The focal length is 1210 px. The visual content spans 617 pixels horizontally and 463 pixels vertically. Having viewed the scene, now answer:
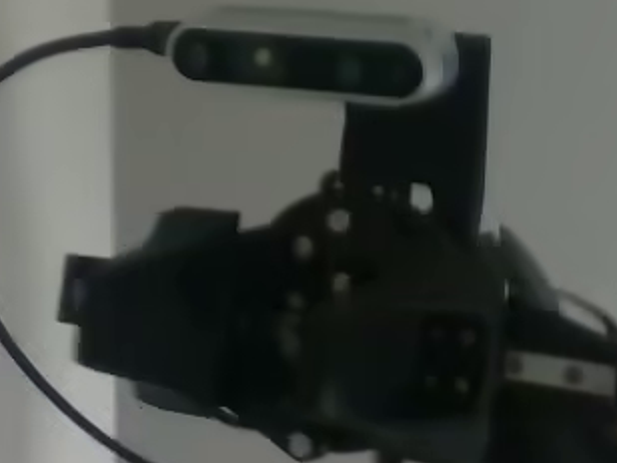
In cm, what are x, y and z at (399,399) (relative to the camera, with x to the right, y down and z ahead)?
(2.3, 4.3, 31.1)

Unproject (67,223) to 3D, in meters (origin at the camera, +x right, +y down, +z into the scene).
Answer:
(-0.144, -0.005, 0.733)

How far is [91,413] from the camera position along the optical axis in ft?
2.61

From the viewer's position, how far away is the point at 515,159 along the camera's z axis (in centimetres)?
124.2

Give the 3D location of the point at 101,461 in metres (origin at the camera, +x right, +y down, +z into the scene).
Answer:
(-0.138, 0.153, 0.824)

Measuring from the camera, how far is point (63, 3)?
721 mm

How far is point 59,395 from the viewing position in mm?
685

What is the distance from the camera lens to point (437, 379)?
1.017 ft

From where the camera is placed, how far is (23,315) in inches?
25.95

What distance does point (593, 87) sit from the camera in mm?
1211

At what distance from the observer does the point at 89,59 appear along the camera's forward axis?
77.7 cm

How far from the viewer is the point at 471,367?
1.014 ft
